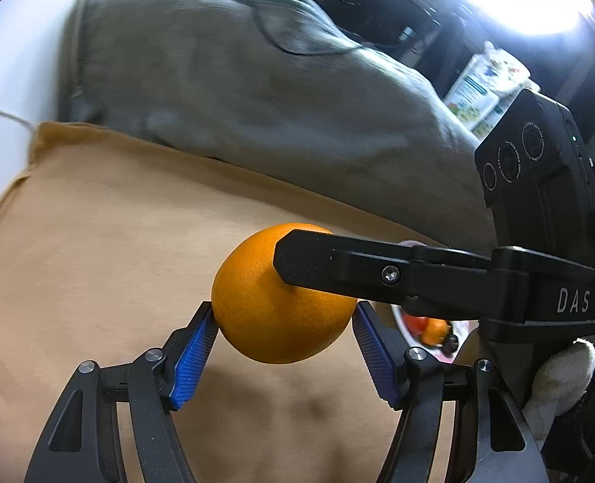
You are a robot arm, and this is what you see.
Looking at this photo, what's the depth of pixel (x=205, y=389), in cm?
15.4 cm
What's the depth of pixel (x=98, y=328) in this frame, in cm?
13.7 cm
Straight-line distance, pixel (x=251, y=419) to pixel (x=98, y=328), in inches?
5.5 in
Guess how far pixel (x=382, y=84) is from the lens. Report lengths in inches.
7.7 in
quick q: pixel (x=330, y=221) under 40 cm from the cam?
Yes
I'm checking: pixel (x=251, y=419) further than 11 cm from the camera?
Yes
